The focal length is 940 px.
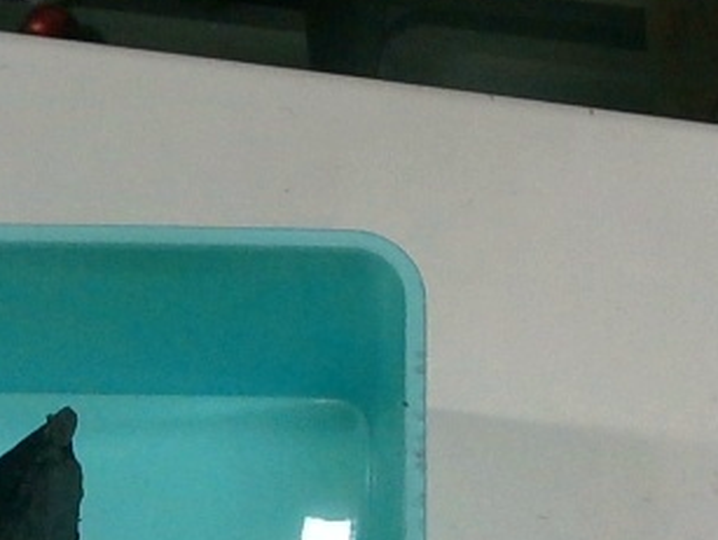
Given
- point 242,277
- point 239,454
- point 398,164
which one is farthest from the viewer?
point 398,164

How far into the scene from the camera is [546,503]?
0.264 m

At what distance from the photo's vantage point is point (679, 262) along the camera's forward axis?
0.292 meters

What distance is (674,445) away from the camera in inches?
10.64

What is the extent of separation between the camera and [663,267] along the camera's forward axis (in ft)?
0.956

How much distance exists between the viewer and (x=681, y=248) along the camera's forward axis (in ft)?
0.965

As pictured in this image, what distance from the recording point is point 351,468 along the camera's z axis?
26.2 centimetres

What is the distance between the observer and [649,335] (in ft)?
0.928

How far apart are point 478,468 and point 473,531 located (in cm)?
1.8

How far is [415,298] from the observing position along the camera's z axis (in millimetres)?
178

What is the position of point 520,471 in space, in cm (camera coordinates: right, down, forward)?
(4.6, 5.8, 26.8)

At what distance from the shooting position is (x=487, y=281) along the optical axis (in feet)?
0.951

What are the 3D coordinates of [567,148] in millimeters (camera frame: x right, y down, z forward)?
(70, -41, 313)

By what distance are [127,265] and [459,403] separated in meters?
0.122

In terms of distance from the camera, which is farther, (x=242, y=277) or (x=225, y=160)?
(x=225, y=160)

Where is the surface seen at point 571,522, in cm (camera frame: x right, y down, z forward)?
(6.0, 7.1, 26.2)

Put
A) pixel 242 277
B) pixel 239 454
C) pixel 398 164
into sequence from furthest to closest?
pixel 398 164 → pixel 239 454 → pixel 242 277

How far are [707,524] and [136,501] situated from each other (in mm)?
160

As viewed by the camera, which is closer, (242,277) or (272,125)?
(242,277)

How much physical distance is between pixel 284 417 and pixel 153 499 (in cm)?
4.2

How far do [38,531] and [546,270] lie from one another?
0.220 meters

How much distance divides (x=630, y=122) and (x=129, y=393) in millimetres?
189

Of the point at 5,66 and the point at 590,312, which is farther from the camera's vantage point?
the point at 5,66
